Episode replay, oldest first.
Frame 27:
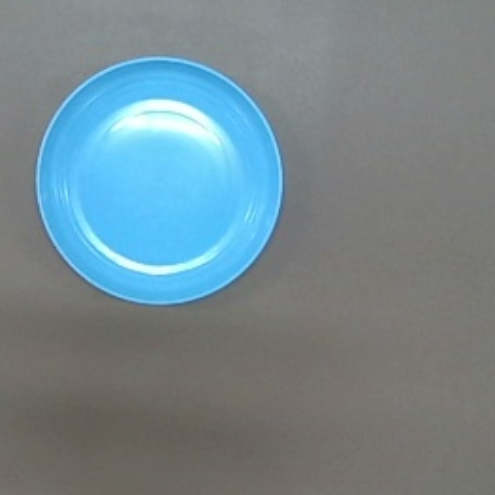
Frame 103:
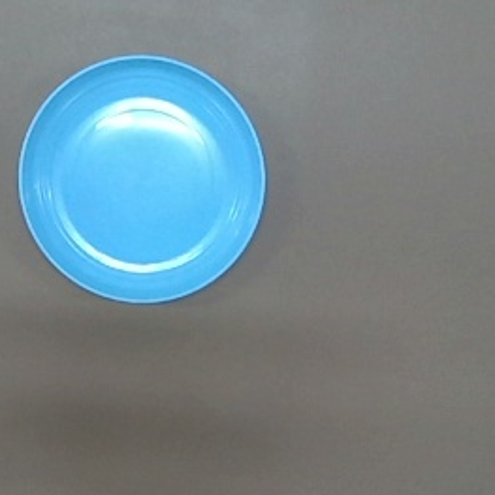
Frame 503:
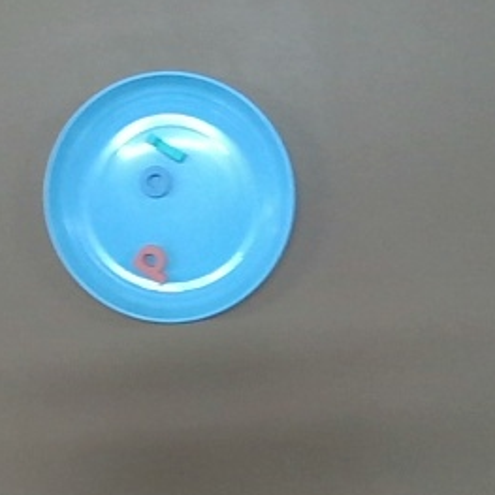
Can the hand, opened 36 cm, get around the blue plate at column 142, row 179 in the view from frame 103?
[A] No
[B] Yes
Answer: B
